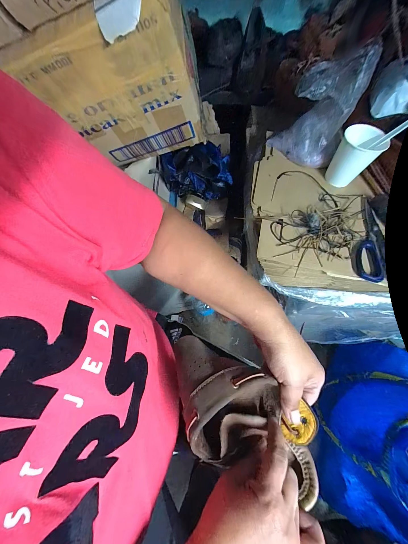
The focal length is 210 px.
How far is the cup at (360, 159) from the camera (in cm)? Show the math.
Edge pixels: (325, 180), (381, 130)
True size: about 14.2 cm
Size in the image = sqrt((381 - 325)^2 + (180 - 130)^2) = 75 px
Distance = focal length * true size / size in the image = 210 * 14.2 / 75 = 39.8 cm
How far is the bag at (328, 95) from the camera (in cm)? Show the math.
Edge pixels: (375, 41), (308, 167)
True size: about 26.5 cm
Size in the image = sqrt((375 - 308)^2 + (167 - 41)^2) = 143 px
Distance = focal length * true size / size in the image = 210 * 26.5 / 143 = 38.9 cm
